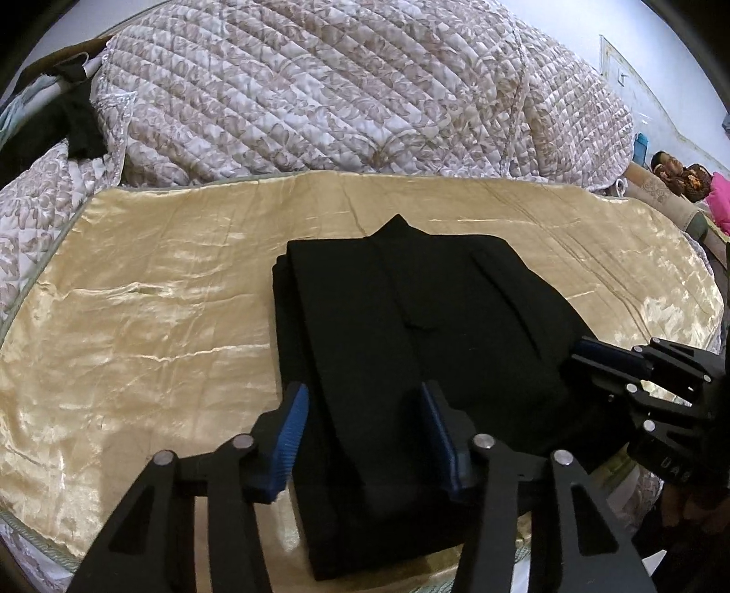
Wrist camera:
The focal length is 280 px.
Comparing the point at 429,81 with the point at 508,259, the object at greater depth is the point at 429,81.
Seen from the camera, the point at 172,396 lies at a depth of 131 millimetres.
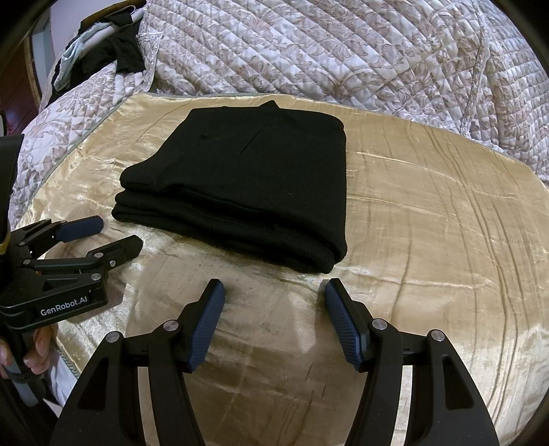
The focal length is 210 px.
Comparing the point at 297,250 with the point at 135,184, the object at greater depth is the point at 135,184.
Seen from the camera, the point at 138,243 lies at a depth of 139 millimetres.
